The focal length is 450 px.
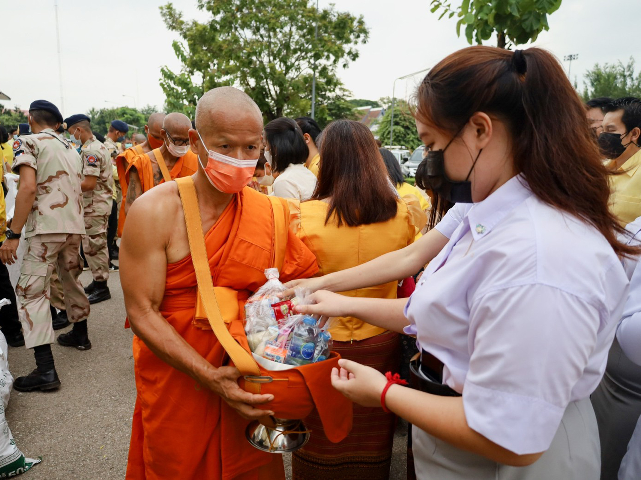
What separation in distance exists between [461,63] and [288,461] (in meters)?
3.04

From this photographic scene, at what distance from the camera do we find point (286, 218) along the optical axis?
223cm

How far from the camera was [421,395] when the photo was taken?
3.90ft

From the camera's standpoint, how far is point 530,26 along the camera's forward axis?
2711mm

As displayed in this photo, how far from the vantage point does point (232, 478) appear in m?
2.07

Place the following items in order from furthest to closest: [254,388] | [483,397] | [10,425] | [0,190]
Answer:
[0,190]
[10,425]
[254,388]
[483,397]

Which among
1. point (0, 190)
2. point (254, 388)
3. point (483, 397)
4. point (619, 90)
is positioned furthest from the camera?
point (619, 90)

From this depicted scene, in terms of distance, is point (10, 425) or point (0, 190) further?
point (0, 190)

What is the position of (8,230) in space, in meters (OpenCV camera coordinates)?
(-2.78, -0.08, 4.13)

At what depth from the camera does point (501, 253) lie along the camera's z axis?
1.02 m

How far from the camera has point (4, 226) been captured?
4695 mm

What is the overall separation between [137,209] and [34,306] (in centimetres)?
274

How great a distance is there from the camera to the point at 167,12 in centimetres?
1769

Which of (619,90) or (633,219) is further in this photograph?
(619,90)

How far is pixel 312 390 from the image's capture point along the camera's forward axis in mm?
1614

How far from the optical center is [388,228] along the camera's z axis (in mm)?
2611

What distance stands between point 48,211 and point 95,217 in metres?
2.02

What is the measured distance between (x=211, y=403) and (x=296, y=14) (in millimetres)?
17329

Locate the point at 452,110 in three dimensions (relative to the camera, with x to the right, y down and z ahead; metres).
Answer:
(0.35, -0.34, 1.17)

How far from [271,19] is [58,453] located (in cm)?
1632

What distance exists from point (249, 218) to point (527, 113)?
51.8 inches

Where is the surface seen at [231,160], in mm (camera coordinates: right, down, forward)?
(-390, -351, 2005)

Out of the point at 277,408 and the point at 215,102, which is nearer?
the point at 277,408
